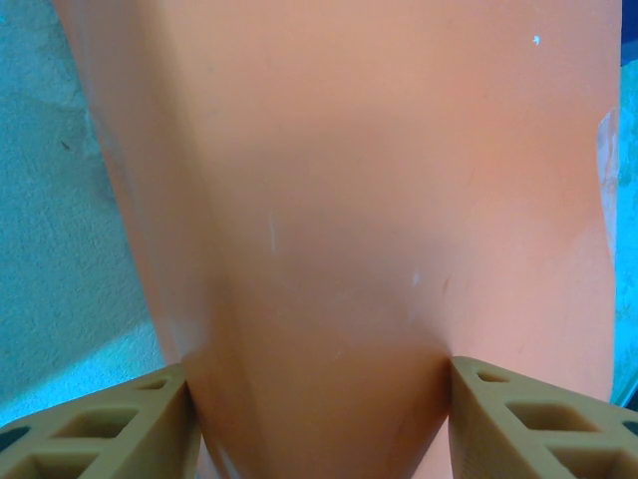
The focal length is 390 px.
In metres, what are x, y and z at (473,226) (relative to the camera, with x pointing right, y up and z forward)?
(0.034, 0.002, 0.084)

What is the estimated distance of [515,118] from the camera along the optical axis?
0.087 meters

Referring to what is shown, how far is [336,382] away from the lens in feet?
0.224

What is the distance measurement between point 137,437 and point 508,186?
0.091 m

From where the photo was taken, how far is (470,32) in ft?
0.239

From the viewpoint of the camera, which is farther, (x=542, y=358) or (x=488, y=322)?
(x=542, y=358)

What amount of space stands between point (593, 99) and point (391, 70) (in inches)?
3.20

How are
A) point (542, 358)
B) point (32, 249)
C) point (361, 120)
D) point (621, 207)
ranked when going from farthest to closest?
point (621, 207), point (542, 358), point (32, 249), point (361, 120)

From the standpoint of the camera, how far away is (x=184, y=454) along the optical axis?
8.1cm

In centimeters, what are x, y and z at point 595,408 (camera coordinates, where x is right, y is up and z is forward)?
(4.8, -3.0, 6.6)

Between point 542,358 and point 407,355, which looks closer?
point 407,355

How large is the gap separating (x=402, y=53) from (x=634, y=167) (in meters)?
0.396

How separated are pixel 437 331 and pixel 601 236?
0.085 meters

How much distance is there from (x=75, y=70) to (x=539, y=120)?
11.4 cm

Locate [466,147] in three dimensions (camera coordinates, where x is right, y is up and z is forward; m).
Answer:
(0.031, 0.018, 0.079)

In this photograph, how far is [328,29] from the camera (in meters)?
0.055

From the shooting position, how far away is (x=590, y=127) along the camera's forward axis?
0.111m

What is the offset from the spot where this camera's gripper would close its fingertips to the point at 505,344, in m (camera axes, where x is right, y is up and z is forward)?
(0.050, 0.006, 0.009)

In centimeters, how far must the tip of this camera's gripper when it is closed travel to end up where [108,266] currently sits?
6.3

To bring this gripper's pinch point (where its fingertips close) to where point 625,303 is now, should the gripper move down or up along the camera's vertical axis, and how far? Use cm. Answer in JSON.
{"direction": "down", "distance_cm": 3.3}

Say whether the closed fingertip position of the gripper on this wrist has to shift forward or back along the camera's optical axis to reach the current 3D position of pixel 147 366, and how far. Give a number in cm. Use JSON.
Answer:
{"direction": "forward", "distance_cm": 2.0}

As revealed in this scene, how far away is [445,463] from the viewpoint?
3.68 inches

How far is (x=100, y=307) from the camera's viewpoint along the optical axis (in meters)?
0.104

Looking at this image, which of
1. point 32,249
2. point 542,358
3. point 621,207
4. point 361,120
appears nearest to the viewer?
point 361,120

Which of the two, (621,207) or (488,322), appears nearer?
(488,322)

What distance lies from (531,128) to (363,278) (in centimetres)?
6.0

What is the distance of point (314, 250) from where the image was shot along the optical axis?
6.1cm
